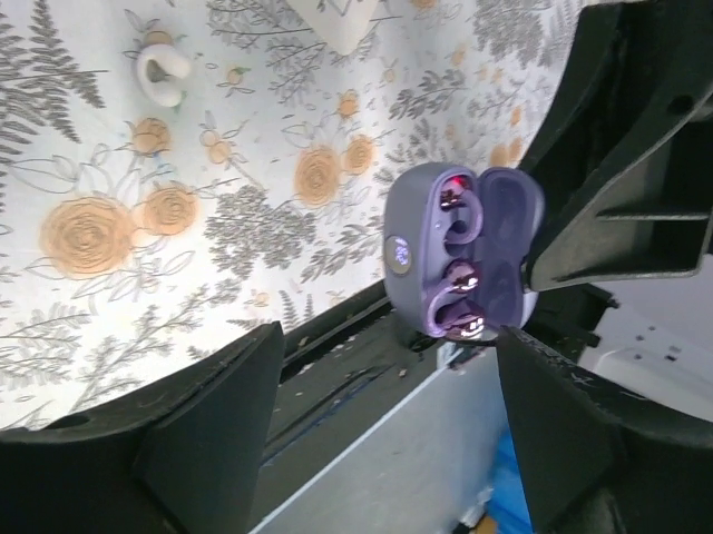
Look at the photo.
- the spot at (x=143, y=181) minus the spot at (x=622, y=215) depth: 8.7 centimeters.
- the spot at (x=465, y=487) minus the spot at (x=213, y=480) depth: 66.2 centimeters.
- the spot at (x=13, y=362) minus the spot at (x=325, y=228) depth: -12.2 centimeters.
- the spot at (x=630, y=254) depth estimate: 17.8 centimeters.
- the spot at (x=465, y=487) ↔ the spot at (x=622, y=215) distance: 70.7 centimeters.
